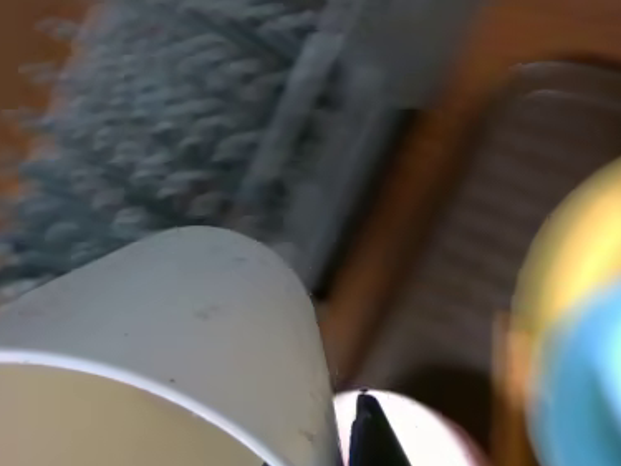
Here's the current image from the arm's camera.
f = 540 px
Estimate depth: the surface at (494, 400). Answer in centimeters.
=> ~28.9 centimeters
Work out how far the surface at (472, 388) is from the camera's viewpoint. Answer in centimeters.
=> ~29.9 centimeters
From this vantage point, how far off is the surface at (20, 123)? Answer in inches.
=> ~28.3 inches
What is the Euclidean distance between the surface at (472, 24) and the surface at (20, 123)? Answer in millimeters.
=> ~607 millimeters
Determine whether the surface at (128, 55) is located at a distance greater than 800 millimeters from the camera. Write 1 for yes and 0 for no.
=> 0
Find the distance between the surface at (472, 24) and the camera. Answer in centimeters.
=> ~35.8 centimeters
